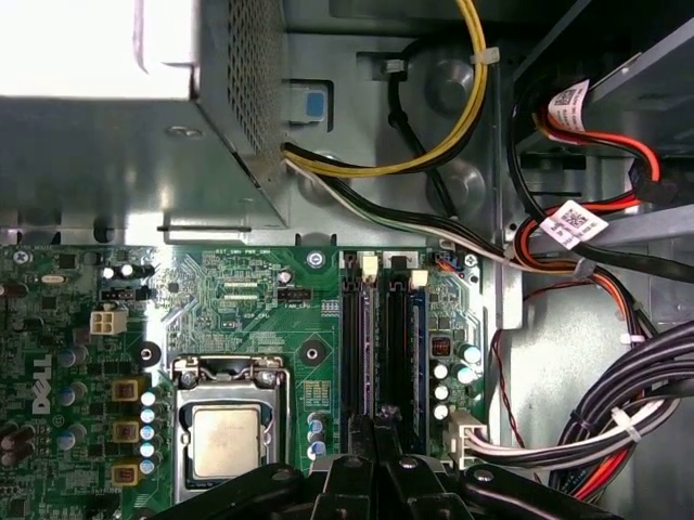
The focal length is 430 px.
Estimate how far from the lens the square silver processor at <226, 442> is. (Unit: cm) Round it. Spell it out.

nineteen centimetres

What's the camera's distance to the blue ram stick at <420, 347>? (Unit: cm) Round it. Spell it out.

nineteen centimetres

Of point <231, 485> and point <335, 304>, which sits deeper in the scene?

point <335, 304>

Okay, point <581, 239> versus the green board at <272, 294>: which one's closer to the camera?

point <581, 239>

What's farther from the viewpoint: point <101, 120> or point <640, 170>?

point <640, 170>

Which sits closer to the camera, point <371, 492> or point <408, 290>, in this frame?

point <371, 492>

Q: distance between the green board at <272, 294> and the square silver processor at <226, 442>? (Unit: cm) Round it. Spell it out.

seven centimetres

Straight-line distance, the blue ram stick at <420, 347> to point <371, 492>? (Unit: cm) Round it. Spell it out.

ten centimetres

